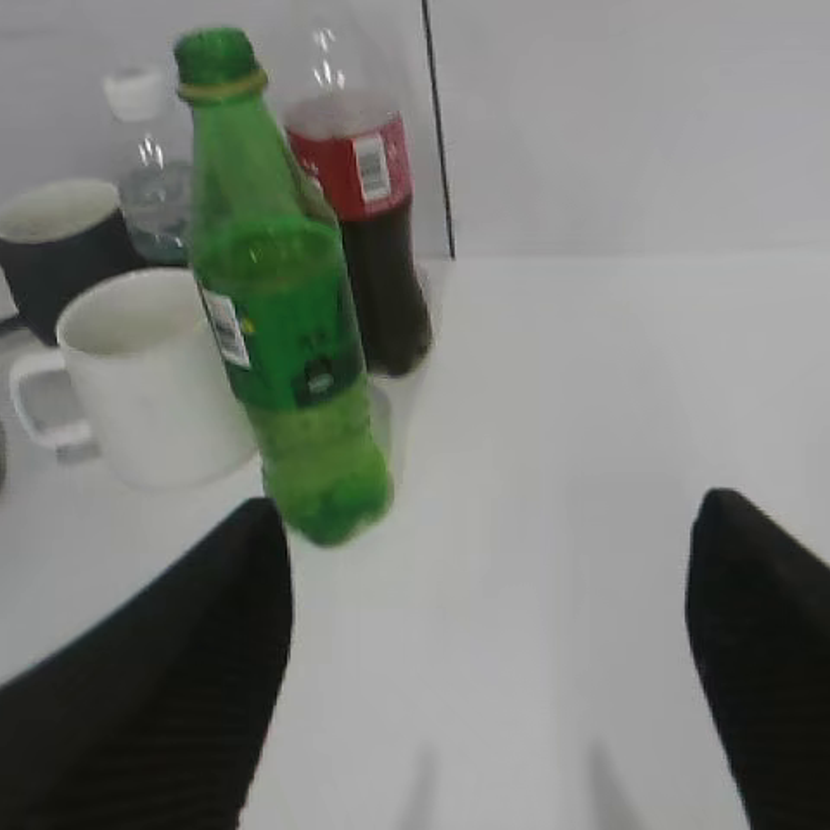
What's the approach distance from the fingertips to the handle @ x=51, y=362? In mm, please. 276
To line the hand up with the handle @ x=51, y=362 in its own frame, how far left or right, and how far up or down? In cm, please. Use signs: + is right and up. (-20, -8)
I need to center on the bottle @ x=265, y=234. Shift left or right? left
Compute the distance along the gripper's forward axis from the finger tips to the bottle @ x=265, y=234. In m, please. 0.19
